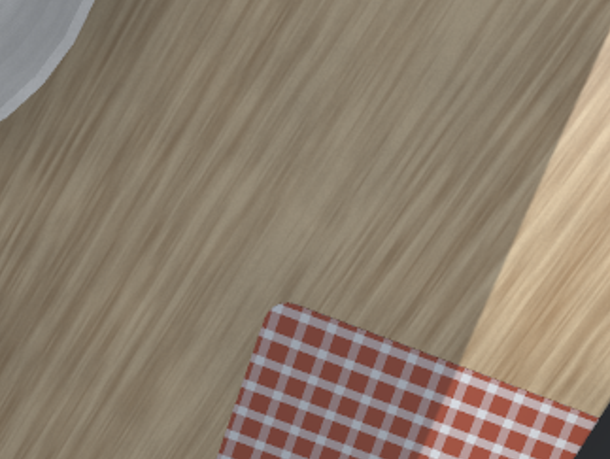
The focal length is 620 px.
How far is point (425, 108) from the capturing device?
196 millimetres

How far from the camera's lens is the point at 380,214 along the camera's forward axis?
200 millimetres

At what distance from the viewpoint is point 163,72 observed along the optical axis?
21.2 centimetres

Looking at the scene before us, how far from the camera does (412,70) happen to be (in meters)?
0.196

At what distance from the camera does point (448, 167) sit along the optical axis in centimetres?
19.5

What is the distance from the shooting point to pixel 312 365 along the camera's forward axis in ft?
0.678

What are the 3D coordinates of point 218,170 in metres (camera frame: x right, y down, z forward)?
(-0.027, -0.018, 0.210)

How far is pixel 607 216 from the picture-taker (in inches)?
7.30

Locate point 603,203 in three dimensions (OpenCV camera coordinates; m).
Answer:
(0.094, -0.009, 0.186)

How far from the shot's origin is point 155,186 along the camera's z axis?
0.215m

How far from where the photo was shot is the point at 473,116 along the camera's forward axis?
0.193 meters
